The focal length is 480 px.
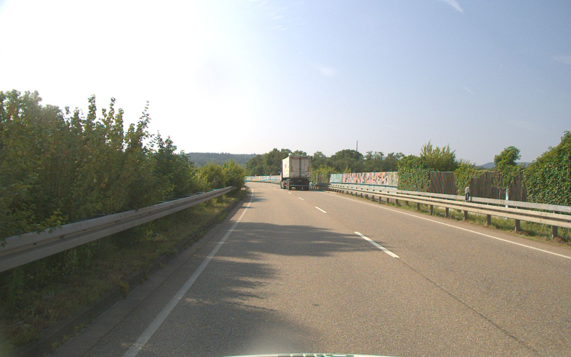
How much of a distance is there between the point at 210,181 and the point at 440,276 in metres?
18.3

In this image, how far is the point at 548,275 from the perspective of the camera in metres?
7.99

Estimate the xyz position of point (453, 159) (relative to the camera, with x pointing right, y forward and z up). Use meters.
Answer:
(12.04, 35.29, 1.11)

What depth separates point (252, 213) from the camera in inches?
808

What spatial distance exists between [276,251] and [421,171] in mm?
24434

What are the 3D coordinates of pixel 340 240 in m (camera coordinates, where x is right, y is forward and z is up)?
(1.27, 11.99, -1.55)

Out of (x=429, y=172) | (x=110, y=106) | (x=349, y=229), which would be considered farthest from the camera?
(x=429, y=172)

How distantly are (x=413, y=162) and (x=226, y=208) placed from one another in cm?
1782

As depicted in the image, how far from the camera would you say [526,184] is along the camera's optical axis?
20.7 meters

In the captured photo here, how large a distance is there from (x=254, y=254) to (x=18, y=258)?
17.7 ft

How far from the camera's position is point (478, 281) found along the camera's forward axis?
7.38 meters

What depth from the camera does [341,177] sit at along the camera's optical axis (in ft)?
205

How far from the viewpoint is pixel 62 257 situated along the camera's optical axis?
6.01m

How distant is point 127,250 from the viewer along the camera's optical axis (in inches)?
336

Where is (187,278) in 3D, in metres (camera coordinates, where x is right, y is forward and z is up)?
(-1.59, 7.46, -1.52)

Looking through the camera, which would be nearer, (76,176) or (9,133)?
(9,133)

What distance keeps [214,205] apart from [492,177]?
13.5 meters

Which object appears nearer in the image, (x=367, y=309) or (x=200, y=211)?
(x=367, y=309)

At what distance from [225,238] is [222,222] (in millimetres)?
4084

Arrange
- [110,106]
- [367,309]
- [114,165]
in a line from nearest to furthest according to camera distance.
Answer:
[367,309] → [110,106] → [114,165]

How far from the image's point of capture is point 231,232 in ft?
44.7

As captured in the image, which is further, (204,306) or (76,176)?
(76,176)

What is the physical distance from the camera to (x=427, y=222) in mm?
17573
